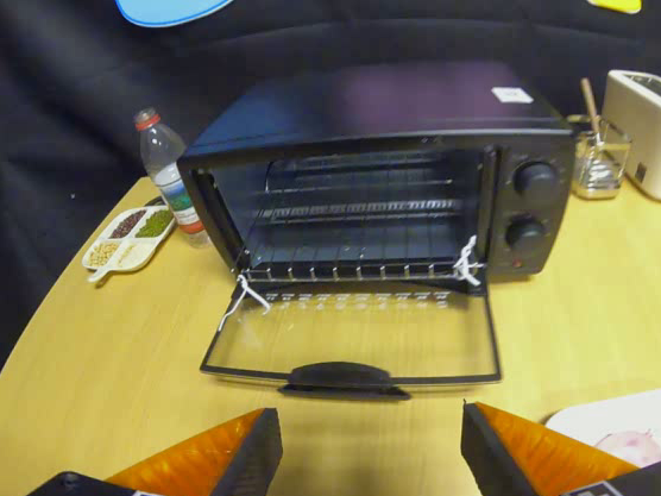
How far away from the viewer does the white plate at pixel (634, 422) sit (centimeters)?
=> I'd estimate 22.0cm.
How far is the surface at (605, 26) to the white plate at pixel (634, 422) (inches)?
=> Around 31.0in.
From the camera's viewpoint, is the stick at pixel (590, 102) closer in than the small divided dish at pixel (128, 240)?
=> Yes
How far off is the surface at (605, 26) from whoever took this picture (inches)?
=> The camera is 19.7in from the surface at (605, 26).
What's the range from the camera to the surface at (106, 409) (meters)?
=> Approximately 0.357m.
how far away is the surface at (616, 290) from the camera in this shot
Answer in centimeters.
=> Roughly 33.8cm from the viewpoint.
